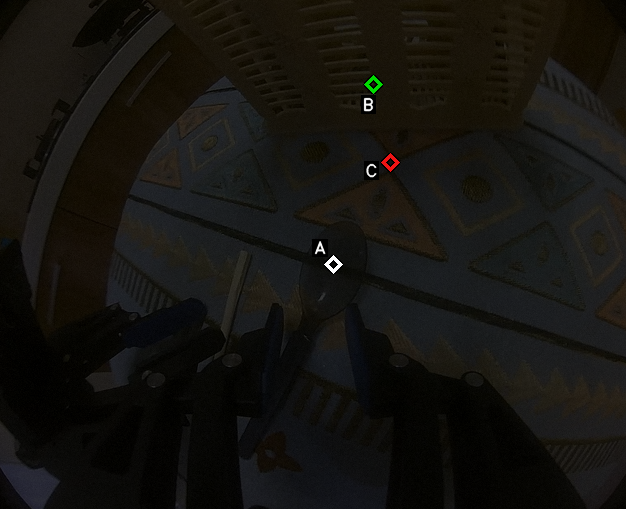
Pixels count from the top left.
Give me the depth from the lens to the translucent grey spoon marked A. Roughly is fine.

Roughly 135 mm from the viewpoint.

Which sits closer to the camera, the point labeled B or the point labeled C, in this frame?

The point labeled B.

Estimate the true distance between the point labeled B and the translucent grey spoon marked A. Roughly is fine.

approx 99 mm

